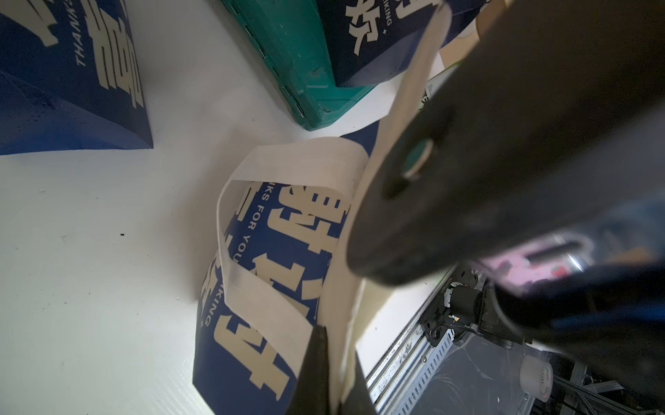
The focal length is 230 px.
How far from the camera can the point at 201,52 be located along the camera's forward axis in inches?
10.73

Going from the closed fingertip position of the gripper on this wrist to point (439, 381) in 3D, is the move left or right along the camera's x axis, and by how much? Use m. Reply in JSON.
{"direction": "right", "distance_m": 0.222}

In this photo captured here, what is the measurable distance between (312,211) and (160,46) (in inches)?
10.25

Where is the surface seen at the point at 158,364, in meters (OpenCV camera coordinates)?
(-0.185, 0.158, 0.247)

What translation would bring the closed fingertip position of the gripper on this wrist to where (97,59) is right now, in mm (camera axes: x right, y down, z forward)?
(-161, -145, 63)

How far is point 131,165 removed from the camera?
0.238 meters

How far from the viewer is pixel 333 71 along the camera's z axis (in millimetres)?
296

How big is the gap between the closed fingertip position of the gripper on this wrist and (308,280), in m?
0.047

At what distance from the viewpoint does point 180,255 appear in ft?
0.849

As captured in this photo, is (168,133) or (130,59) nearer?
(130,59)

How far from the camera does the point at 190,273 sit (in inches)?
10.36

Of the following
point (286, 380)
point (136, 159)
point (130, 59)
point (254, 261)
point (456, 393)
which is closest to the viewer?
point (286, 380)

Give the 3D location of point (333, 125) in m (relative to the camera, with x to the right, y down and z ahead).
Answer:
(0.002, -0.119, 0.363)

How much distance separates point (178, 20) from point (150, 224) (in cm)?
21.7

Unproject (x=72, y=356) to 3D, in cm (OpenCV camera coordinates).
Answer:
(-24.1, 13.1, 21.5)

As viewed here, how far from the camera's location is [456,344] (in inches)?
20.04

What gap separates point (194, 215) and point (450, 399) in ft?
1.974

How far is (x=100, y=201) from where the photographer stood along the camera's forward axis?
0.226 metres

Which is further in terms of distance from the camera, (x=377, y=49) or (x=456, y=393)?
(x=456, y=393)

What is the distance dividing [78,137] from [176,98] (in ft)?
0.320

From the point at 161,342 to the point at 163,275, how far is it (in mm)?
67

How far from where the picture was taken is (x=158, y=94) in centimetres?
25.0

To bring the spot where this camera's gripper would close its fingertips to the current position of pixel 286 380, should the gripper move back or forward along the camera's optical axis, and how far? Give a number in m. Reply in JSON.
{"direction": "forward", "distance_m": 0.028}

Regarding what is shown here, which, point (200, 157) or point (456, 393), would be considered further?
point (456, 393)

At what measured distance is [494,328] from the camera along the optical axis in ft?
1.242

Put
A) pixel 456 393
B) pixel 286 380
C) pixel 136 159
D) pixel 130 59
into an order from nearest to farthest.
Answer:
pixel 286 380, pixel 130 59, pixel 136 159, pixel 456 393

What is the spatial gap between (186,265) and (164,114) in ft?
0.520
